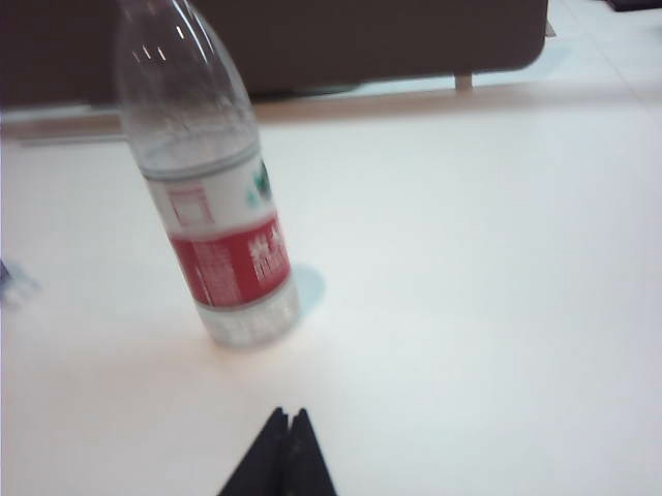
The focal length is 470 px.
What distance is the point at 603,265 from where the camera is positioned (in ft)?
1.05

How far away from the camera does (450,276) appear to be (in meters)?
0.33

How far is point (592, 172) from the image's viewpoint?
0.43 meters

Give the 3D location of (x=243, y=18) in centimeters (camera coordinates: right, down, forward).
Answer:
(-13.3, -32.7, 67.5)

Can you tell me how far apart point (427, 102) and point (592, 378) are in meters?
0.48

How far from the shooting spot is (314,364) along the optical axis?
11.11 inches

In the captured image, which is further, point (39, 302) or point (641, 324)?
point (39, 302)

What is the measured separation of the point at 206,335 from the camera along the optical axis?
1.037 feet

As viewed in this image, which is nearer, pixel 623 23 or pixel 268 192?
pixel 268 192

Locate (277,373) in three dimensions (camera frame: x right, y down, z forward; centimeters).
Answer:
(-3.5, 7.6, 28.0)

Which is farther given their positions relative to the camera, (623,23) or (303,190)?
(623,23)

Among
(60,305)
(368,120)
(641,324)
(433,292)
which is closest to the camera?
(641,324)

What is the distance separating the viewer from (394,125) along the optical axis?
0.59m

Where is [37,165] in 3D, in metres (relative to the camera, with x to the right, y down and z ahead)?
(-0.415, -0.112, 0.655)

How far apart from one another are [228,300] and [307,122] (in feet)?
1.41

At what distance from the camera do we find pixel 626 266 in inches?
12.46

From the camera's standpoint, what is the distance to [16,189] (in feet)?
1.94

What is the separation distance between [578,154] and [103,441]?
0.46 metres

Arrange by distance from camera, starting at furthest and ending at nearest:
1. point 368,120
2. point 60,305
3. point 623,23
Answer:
point 623,23, point 368,120, point 60,305

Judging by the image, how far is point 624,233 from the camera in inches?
13.66

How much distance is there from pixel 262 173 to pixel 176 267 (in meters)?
0.18

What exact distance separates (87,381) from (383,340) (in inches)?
7.35

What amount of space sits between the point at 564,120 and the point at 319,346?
40.9cm
